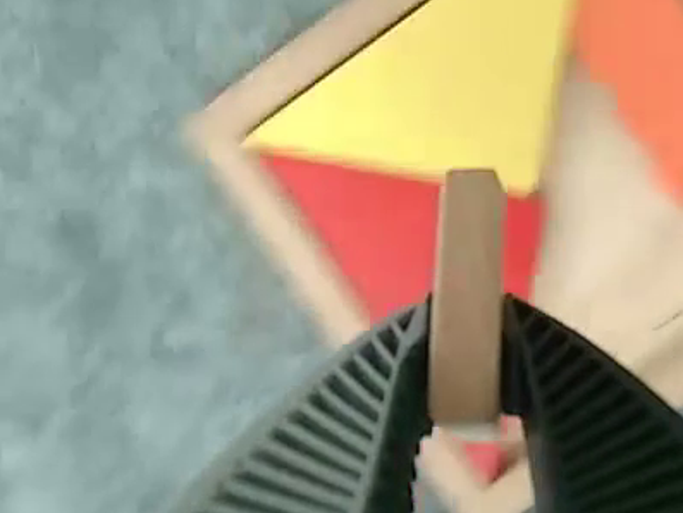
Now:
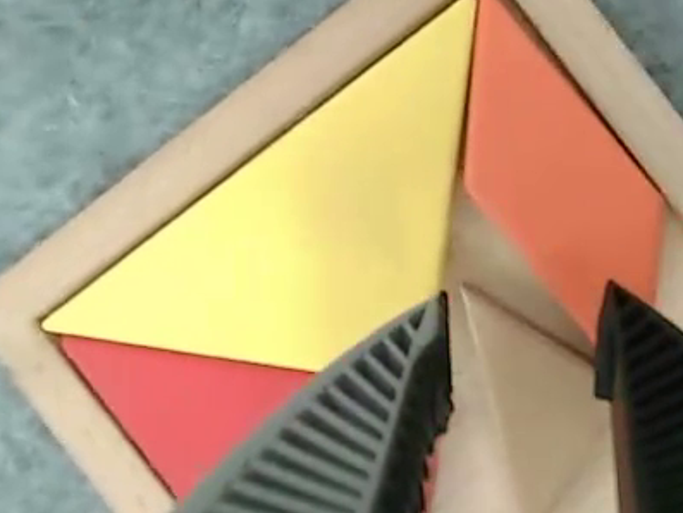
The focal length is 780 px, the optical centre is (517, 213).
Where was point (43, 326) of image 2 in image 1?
[253, 133]
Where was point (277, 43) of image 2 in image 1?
out of view
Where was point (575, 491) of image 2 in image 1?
[642, 282]
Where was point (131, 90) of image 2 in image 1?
out of view
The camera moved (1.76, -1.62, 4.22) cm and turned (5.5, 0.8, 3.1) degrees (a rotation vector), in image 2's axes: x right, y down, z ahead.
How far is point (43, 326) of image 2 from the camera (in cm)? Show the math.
Same point in image 1: (253, 133)
Lens distortion: small
Corrected for the turn = (253, 133) rotated by (-5.5, -0.8, -3.1) degrees = (240, 223)
Parallax in x = 240 - 43 = 197 px
Pixels from centre = 240 - 517 = -277 px
Depth = (focal length · move right - pixels from centre · move ahead) / parallax = (780 · 1.76 - (-277) · 4.22) / 197 = (1372.8 - (-1168.94)) / 197 = 2541.74 / 197 = 12.9 cm
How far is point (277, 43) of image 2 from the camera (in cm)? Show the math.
Same point in image 1: out of view, so can't triangulate
Depth ≈ 13.6 cm
